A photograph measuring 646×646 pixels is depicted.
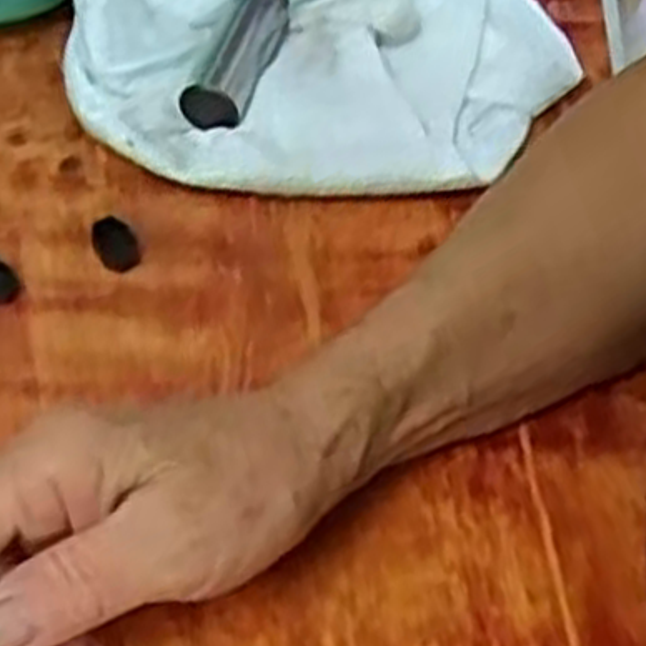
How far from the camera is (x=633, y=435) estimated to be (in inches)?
16.50

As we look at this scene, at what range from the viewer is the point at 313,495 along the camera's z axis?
34.5 centimetres

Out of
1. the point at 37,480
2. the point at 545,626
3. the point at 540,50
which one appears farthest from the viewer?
the point at 540,50

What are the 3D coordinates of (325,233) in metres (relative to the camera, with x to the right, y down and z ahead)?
(0.001, -0.033, 0.469)

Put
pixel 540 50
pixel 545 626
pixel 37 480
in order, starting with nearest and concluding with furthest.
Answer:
pixel 37 480 < pixel 545 626 < pixel 540 50

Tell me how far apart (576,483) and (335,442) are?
0.096 metres

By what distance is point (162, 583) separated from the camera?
12.64 inches

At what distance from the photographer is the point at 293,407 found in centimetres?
35.5

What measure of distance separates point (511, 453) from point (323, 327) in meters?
0.079

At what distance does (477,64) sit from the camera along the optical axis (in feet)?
1.693

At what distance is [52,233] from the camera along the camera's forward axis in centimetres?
46.9

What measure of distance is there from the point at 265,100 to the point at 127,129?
5.6 cm

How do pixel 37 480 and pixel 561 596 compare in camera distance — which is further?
pixel 561 596

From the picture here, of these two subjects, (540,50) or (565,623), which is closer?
(565,623)

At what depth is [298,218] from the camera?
1.549 feet

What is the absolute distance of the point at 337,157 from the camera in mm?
478

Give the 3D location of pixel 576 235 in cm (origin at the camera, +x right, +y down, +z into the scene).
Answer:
(8.0, -2.8, 40.2)

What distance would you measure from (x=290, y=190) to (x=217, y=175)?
28 mm

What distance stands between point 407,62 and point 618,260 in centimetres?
15.2

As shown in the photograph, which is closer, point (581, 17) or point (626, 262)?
point (626, 262)

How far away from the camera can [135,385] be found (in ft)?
1.405

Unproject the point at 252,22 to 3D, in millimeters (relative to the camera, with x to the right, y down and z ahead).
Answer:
(-29, -124, 515)

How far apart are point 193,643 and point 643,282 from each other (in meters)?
0.179
